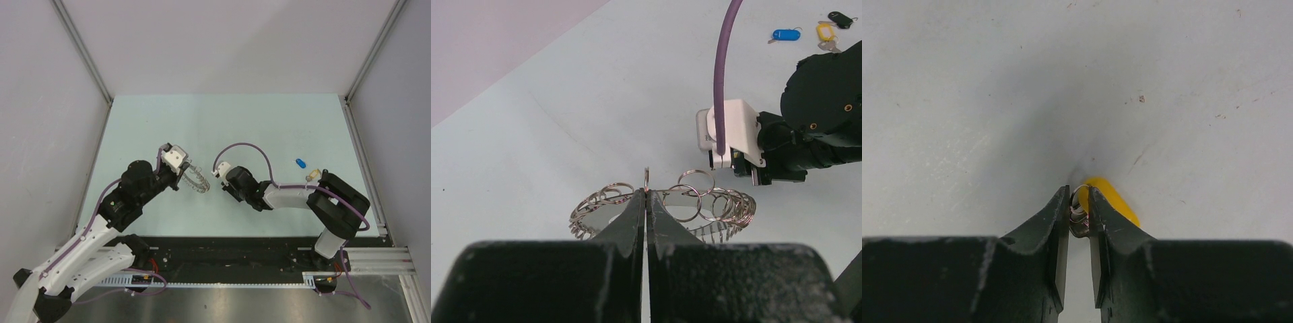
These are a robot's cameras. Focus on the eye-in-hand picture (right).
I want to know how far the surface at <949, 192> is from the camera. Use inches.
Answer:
The depth is 5.5 in.
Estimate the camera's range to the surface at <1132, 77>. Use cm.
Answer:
About 15.8 cm.
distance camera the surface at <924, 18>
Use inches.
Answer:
Roughly 5.0 in from the viewpoint.
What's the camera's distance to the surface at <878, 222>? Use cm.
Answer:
13.2 cm from the camera.
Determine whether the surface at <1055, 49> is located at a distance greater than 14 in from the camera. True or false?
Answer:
false
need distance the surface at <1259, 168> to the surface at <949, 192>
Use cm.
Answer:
About 21.0 cm.
